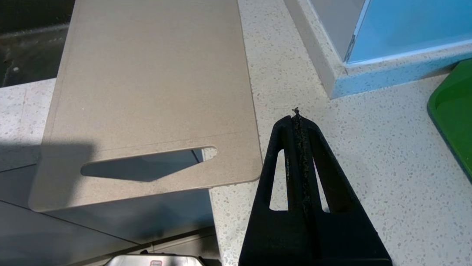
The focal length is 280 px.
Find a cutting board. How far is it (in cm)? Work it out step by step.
Pixel: (152, 94)
Edges: (52, 98), (247, 70)
Span in pixels = √((247 − 52)² + (98 − 70)²) = 197 px
Actual span ≈ 24.4 cm
Distance from the camera = focal length × actual span ÷ span in pixels = 280 × 24.4 ÷ 197 = 34.7 cm
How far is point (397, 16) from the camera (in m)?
0.287
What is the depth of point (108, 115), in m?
0.336
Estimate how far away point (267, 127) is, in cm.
33.1
